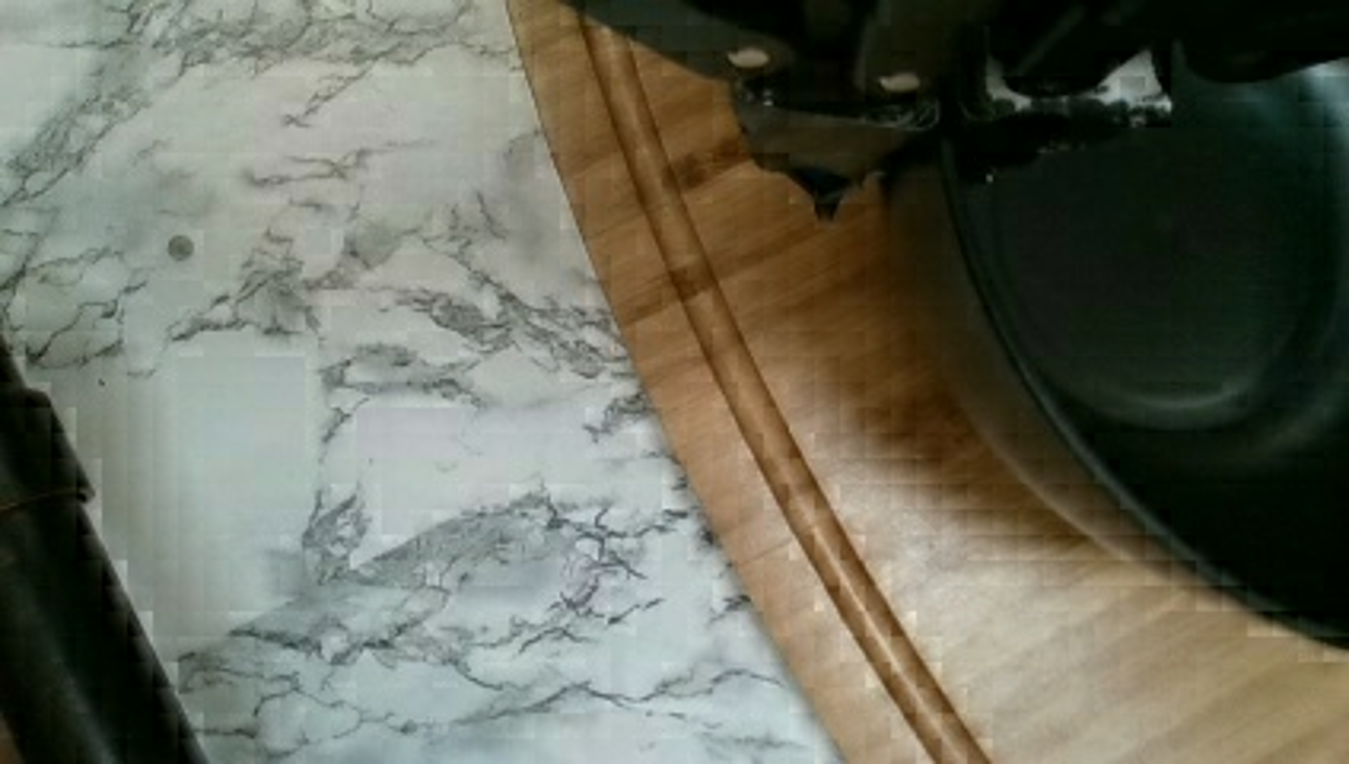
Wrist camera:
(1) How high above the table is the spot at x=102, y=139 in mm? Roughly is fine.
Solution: The spot at x=102, y=139 is 0 millimetres above the table.
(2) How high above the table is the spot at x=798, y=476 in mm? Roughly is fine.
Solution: Measured up from the table, the spot at x=798, y=476 is at 16 millimetres.
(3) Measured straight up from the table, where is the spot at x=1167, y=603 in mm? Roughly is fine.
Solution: Relative to the table, the height of the spot at x=1167, y=603 is 17 millimetres.
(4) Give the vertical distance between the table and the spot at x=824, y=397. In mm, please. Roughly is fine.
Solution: Relative to the table, the height of the spot at x=824, y=397 is 17 millimetres.
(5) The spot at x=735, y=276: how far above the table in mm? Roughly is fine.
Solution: The spot at x=735, y=276 is 18 millimetres above the table.
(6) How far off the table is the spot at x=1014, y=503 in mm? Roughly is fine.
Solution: Measured up from the table, the spot at x=1014, y=503 is at 17 millimetres.
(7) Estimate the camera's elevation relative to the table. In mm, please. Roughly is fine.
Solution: The lens's height over the table is 236 millimetres.
